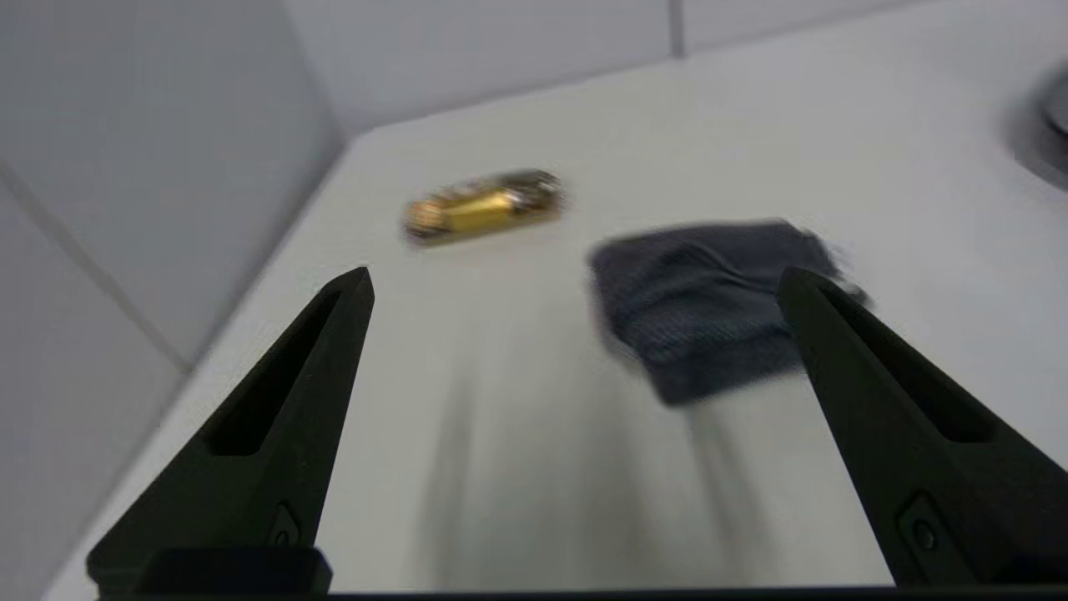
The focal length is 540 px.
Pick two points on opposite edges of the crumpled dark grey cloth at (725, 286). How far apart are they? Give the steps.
Physical size ≈ 7.7 cm
Edges: (706, 223), (754, 382)
Apparent size = √((754 − 706)² + (382 − 223)²) = 166 px
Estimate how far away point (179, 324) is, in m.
0.36
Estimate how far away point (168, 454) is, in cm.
29.7
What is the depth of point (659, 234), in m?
0.26
